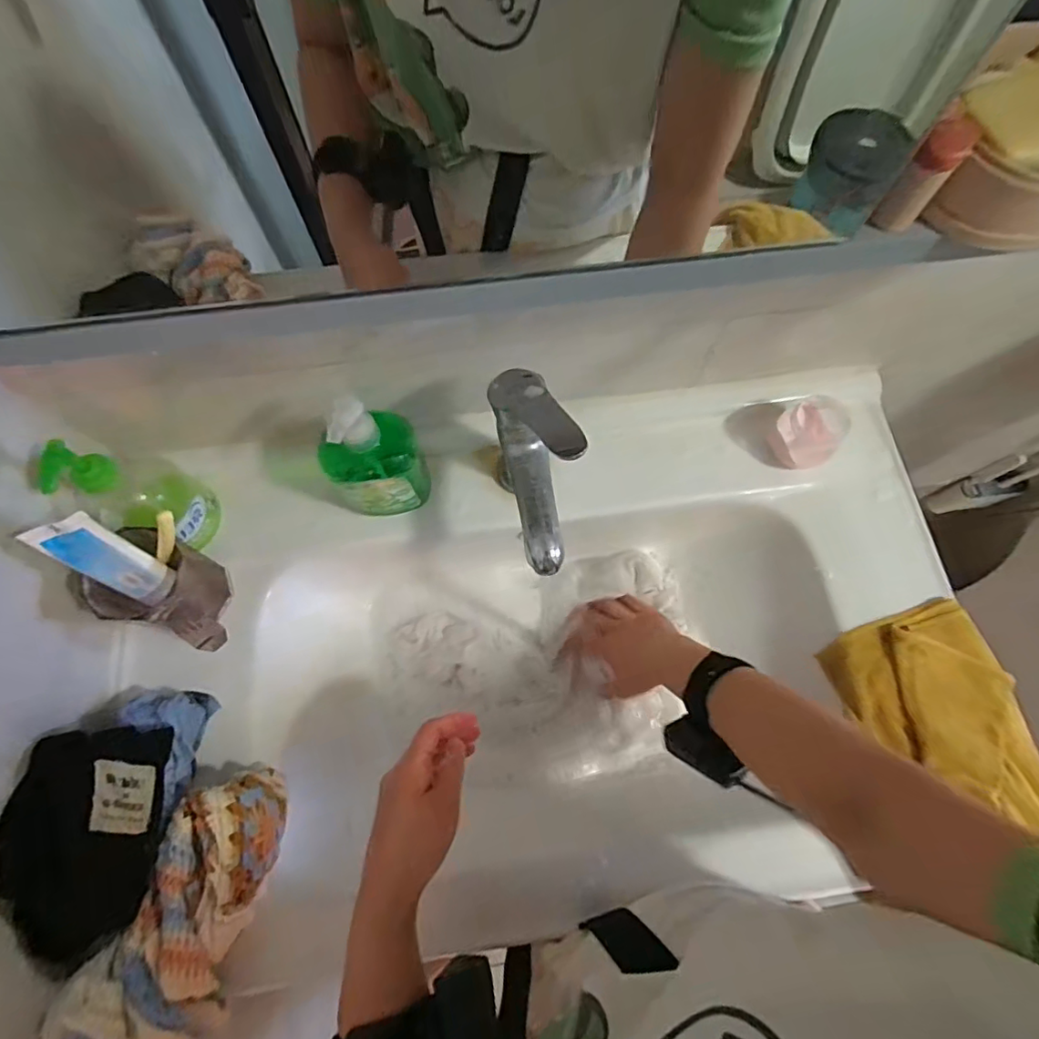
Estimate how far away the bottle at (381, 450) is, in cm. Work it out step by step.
Endpoints: (360, 401), (360, 513)
Actual span ≈ 9.9 cm
Apparent span = 513 - 401 = 112 px
Focal length ≈ 540 px
Depth = focal length × actual span / apparent span = 540 × 9.9 / 112 = 47.7 cm
